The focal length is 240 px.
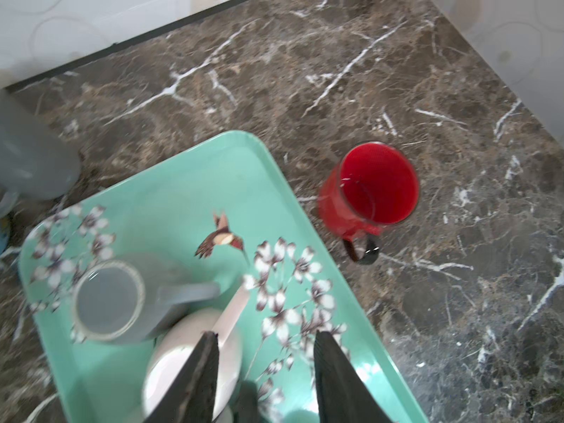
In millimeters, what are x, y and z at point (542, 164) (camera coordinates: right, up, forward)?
(403, 69, 397)

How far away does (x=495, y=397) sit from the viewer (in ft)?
0.98

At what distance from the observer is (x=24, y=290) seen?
24.7cm

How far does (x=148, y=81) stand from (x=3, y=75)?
0.673 ft

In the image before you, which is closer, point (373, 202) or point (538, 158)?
point (373, 202)

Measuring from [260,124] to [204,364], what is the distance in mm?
316

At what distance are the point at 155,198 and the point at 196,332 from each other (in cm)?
17.7

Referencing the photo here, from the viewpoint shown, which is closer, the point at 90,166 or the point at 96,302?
the point at 96,302

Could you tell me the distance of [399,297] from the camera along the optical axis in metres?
0.31

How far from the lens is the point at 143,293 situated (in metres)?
0.17

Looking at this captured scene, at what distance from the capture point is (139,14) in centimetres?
35.8

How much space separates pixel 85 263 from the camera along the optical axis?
0.26m

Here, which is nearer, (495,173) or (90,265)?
(90,265)

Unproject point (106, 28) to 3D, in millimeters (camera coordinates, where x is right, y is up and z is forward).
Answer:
(-270, 263, 345)

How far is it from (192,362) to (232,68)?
38.5 centimetres

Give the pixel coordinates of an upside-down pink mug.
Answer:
[187, 358]

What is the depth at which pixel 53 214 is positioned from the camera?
0.27 meters

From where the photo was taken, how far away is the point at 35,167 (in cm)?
23.0
